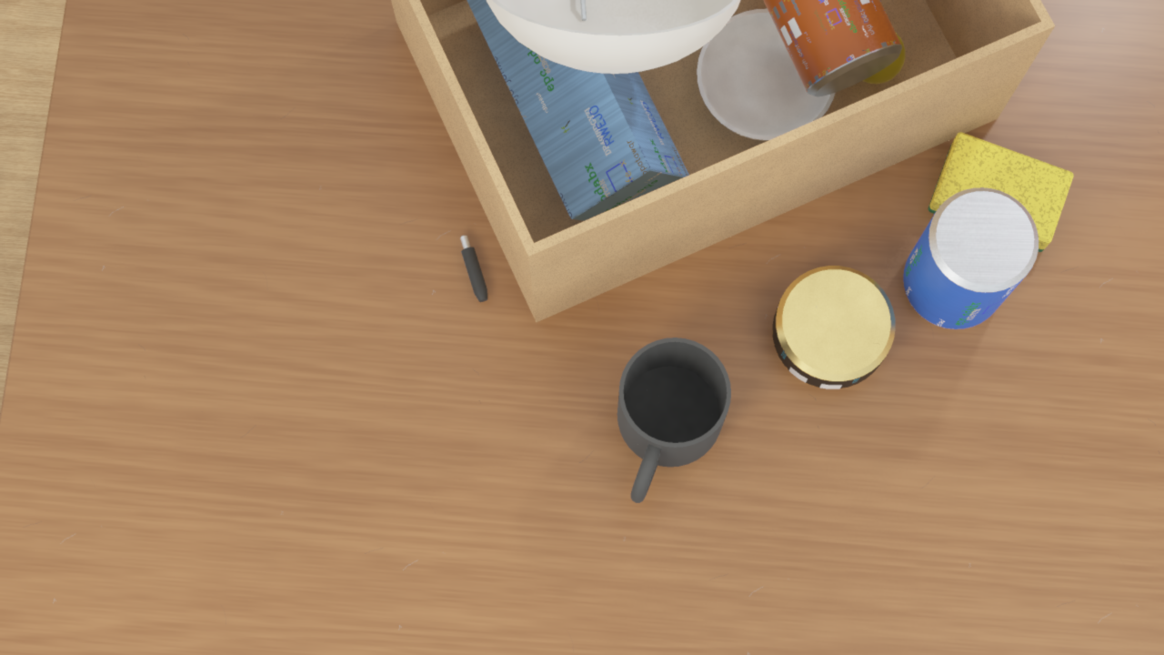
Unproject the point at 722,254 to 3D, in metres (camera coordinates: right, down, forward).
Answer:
(0.104, -0.054, 1.313)

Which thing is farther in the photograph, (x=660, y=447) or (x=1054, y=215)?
(x=1054, y=215)

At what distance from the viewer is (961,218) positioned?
1.20 meters

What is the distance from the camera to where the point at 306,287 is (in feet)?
4.29

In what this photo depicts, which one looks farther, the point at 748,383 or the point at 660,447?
the point at 748,383

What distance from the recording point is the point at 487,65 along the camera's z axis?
134.7 centimetres

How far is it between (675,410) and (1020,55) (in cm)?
34.3

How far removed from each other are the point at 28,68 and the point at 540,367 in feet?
4.33

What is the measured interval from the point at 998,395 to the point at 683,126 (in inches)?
11.96

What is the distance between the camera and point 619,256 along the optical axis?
4.038ft

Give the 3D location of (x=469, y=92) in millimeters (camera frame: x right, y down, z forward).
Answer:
(-85, -177, 1341)

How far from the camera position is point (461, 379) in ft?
4.23

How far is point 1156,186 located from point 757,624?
0.44m

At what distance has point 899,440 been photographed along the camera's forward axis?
1278mm

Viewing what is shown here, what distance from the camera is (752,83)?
1.34 m

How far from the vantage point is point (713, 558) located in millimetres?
1258
